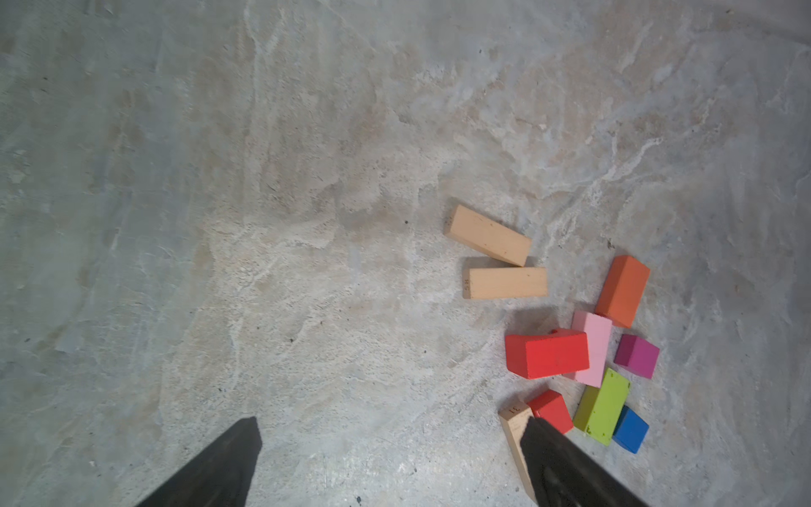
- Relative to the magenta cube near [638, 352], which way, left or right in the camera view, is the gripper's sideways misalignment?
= left
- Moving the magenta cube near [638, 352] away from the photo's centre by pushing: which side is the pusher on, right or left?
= left
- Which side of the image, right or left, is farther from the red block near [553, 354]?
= left
